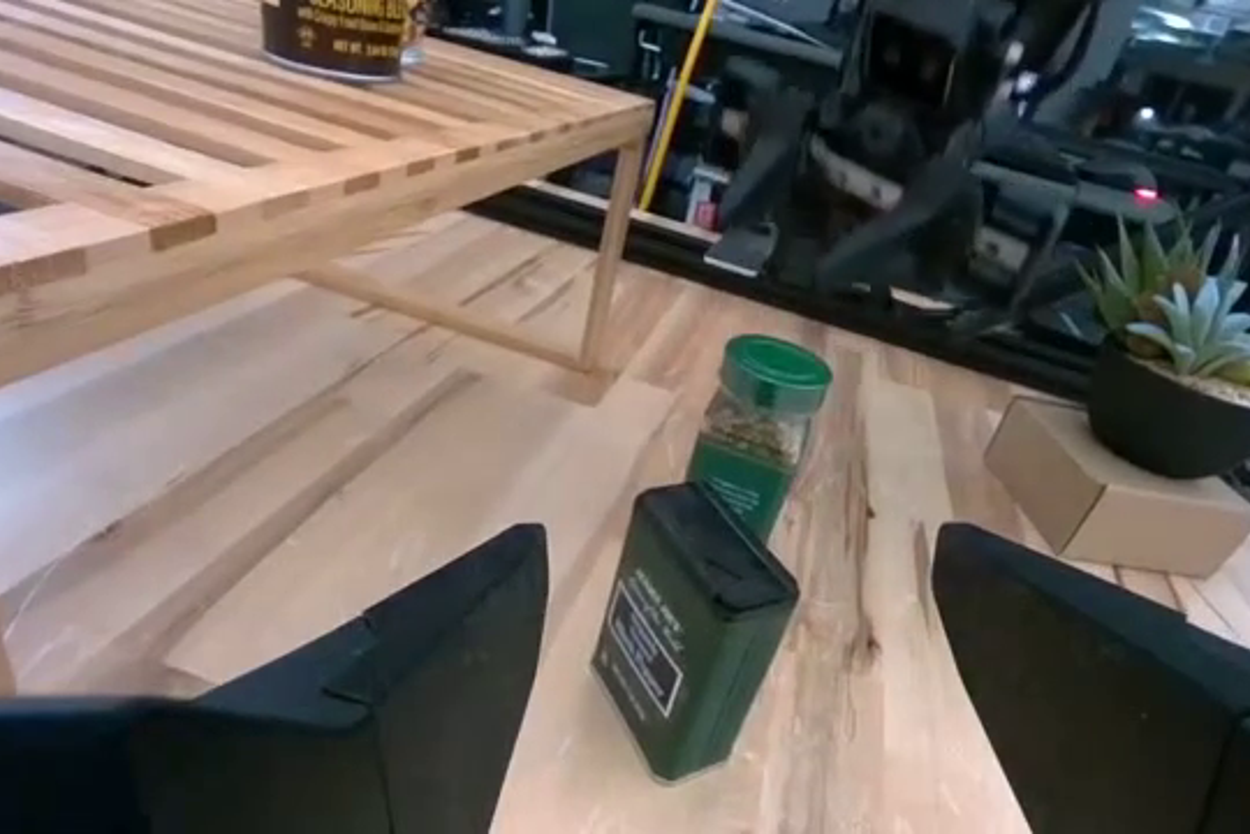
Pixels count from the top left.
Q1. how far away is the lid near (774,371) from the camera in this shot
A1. around 29.8 centimetres

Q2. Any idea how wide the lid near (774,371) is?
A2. around 4.2 centimetres

